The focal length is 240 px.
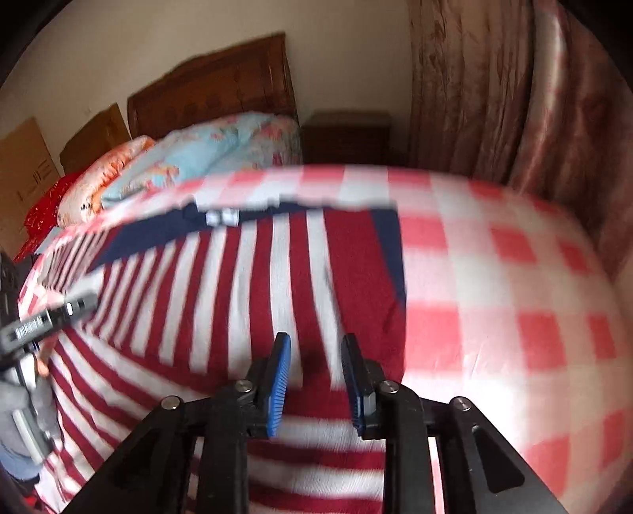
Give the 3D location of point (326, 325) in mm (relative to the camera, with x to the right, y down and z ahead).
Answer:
(8, 33, 158)

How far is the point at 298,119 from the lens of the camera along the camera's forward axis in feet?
4.476

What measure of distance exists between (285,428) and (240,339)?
6.8 cm

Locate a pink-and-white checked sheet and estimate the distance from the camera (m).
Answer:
(494, 297), 0.161 m

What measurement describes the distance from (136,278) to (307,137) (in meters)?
1.228

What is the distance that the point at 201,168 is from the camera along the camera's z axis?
0.827 meters

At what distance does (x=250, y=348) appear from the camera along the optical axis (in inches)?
6.06

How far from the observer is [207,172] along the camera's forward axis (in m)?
0.851

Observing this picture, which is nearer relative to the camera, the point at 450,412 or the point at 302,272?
the point at 450,412

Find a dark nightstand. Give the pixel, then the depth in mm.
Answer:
(347, 138), 1129 mm

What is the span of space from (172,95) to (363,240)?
195.8 cm

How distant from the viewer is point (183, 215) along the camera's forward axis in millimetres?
279

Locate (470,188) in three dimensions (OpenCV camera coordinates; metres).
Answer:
(0.204, -0.114, 0.257)

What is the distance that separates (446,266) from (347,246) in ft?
0.290

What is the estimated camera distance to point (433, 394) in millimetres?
127

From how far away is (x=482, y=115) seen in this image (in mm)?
376

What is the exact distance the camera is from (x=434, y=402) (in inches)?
2.81

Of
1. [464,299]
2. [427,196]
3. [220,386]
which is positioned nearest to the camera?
[220,386]
